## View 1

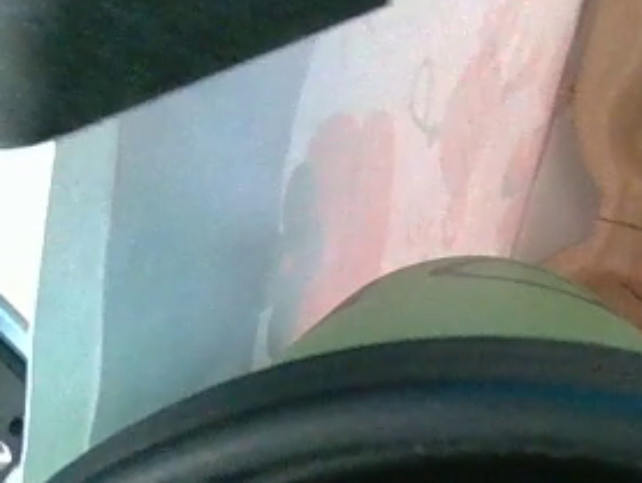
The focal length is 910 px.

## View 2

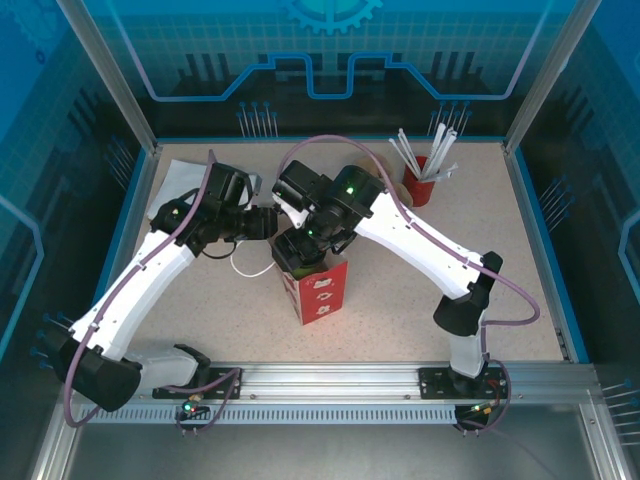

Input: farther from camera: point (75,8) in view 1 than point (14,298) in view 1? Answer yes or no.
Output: no
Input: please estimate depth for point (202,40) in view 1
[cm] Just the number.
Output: 7
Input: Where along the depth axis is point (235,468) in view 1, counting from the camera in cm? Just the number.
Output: 5
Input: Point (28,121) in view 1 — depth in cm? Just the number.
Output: 7
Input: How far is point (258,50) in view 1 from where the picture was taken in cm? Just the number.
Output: 8
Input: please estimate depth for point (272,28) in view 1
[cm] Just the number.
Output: 8
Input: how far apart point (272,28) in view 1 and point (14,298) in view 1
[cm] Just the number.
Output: 36
